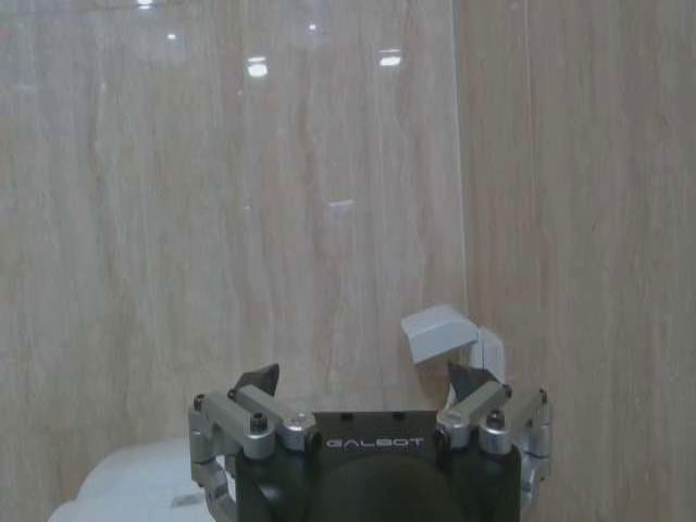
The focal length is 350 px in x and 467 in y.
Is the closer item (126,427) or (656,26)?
(656,26)

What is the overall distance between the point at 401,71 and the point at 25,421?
0.892m

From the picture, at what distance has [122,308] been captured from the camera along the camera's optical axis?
68.0cm

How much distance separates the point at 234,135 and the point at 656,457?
2.269 feet

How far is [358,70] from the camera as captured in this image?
0.688m

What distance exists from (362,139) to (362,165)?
3.8 cm

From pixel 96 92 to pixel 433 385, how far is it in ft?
2.555

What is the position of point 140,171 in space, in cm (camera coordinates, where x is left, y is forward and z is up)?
(40.1, 67.1, 13.1)

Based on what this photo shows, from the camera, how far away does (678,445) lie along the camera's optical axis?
29.2cm

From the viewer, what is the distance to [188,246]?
681 millimetres

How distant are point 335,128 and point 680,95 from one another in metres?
0.512

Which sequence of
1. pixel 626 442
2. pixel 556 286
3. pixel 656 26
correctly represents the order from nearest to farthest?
1. pixel 656 26
2. pixel 626 442
3. pixel 556 286

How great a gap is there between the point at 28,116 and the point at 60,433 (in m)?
0.457

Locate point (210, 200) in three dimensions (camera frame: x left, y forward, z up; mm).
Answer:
(271, 679, 90)

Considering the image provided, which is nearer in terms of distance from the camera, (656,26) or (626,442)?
(656,26)

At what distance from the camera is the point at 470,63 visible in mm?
636

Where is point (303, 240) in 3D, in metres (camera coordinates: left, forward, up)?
(0.092, 0.692, 0.033)

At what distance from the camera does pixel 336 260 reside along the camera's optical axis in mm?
697

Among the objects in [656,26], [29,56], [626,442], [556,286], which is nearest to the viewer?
[656,26]

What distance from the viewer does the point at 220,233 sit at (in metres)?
0.683

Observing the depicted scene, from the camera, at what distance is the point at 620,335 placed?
342mm

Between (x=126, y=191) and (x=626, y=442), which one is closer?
(x=626, y=442)

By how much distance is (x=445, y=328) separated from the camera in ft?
1.902
